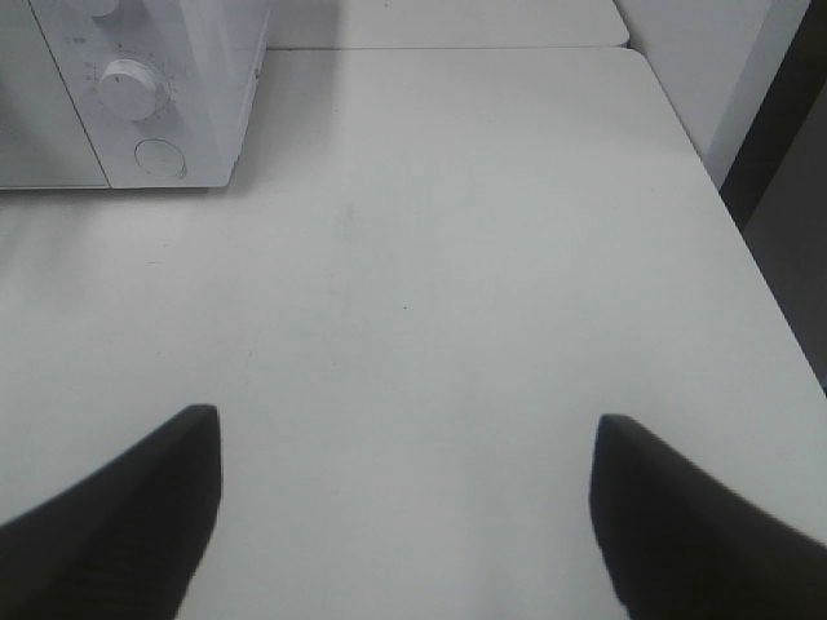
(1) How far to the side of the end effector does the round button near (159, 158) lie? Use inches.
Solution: left by 7.1 inches
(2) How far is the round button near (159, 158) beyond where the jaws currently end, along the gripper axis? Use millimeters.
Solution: 384 millimeters
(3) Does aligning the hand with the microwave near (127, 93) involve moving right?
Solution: no
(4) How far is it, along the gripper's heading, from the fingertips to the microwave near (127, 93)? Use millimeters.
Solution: 343 millimeters
